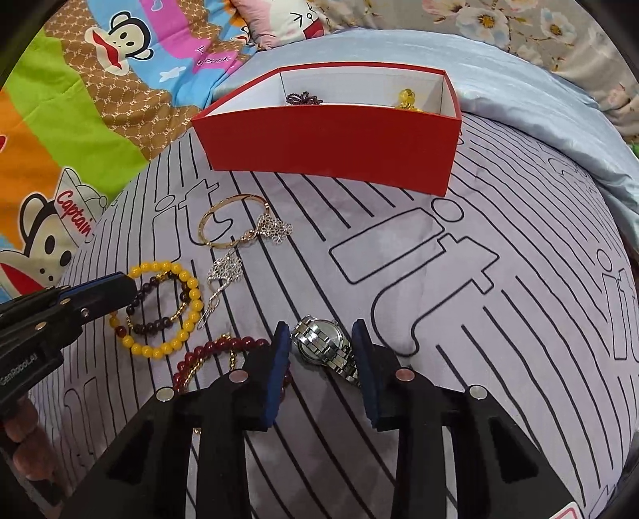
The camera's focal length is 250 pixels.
Need depth of the grey striped bedspread at (479,359) from the camera. I need it in centimetres. roughly 10.5 centimetres
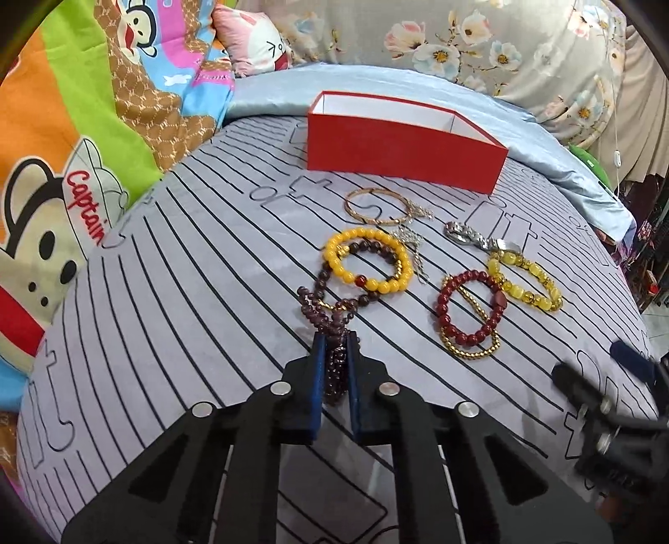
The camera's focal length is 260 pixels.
Need depth of the spot at pixel (240,397) from the camera. I need it in centimetres. roughly 11.3 centimetres
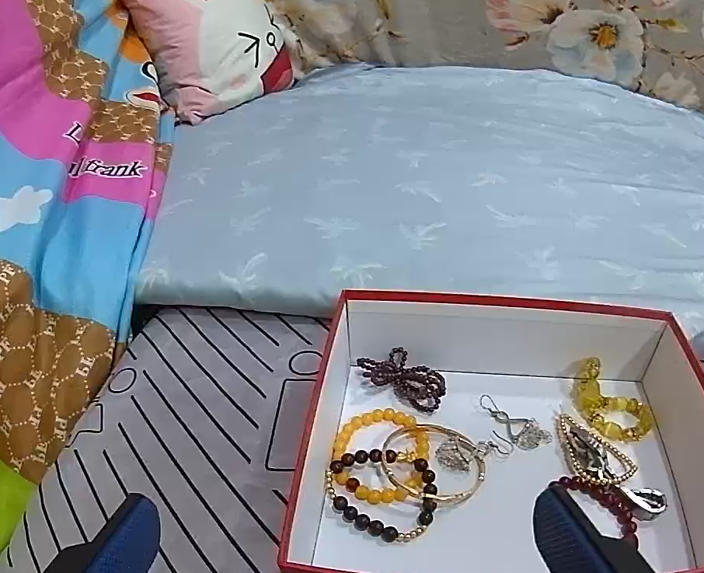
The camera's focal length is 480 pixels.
Need depth of the spot at pixel (402,95) from the camera. I need it in centimetres. roughly 82.8 centimetres
